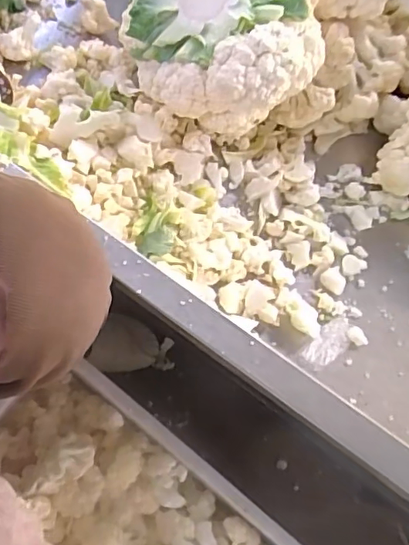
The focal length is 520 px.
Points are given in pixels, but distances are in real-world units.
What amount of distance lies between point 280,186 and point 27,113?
0.28 meters

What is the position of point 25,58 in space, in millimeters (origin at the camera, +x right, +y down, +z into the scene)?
(-199, -239, 532)

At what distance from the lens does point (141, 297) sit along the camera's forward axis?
44.7 cm

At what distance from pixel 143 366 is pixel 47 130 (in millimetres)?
415

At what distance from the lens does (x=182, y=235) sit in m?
0.53

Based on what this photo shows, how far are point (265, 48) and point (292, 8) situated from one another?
0.05 m

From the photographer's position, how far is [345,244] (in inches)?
22.82

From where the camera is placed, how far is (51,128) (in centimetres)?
49.2

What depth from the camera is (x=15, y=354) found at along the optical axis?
1.078ft

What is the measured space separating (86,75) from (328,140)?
28.4cm

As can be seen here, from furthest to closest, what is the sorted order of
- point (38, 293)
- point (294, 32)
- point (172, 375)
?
point (172, 375), point (294, 32), point (38, 293)

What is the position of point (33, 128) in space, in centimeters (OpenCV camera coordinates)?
(-17.0, -14.4, 48.2)

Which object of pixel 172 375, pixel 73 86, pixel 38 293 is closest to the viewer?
pixel 38 293

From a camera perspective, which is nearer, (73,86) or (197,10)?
(197,10)

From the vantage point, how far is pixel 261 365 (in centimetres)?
46.0

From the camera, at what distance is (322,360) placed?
0.53m

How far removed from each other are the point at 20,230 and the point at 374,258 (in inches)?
15.67

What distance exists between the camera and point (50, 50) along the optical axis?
53.3cm

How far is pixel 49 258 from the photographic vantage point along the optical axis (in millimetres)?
327

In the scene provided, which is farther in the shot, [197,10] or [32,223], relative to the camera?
[197,10]

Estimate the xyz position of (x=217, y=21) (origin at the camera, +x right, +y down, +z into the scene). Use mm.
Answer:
(10, -234, 467)

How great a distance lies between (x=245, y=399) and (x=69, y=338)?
20.51 inches

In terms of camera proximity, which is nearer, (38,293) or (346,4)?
(38,293)
